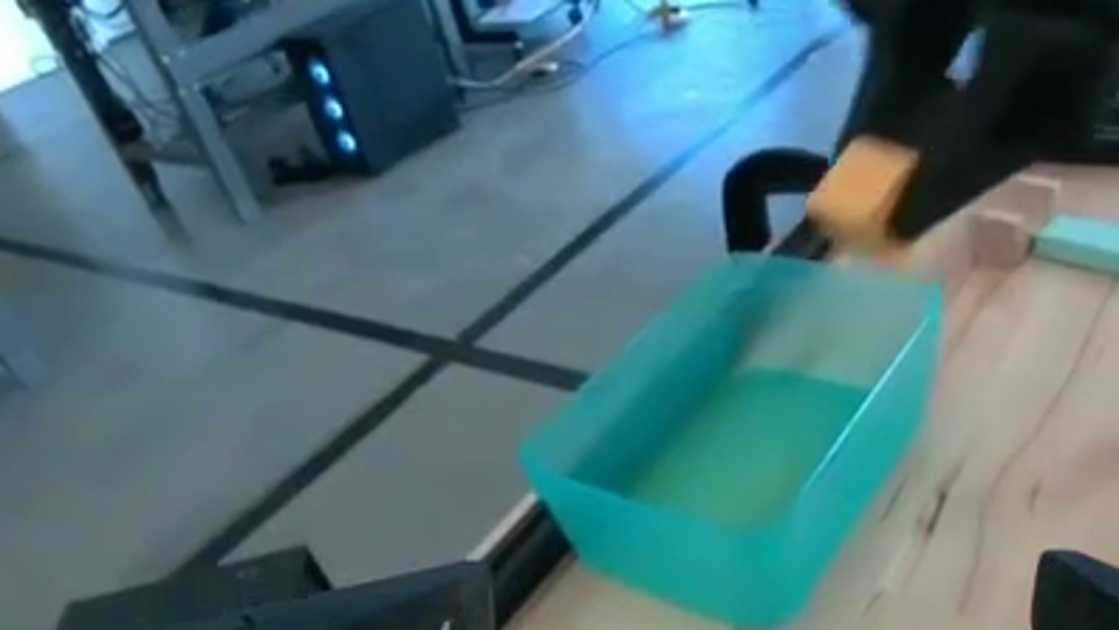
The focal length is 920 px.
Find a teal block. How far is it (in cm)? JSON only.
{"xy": [1094, 244], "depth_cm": 52.8}
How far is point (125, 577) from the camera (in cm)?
179.7
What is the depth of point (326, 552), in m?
1.75
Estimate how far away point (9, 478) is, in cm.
215.1
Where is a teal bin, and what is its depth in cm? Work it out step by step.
Position in the image: (710, 461)
Edges: (634, 341), (872, 498)
Apparent size = sqrt((872 - 634)^2 + (498 - 341)^2) = 285 px
Physical size ≈ 13.6 cm
Depth = focal length * physical size / apparent size = 920 * 13.6 / 285 = 43.9 cm
